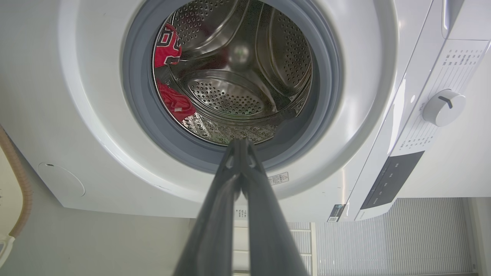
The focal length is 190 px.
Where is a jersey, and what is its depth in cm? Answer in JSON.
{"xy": [165, 46], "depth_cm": 39.6}
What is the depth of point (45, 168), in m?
0.40
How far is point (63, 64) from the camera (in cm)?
27.1
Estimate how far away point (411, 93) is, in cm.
27.4
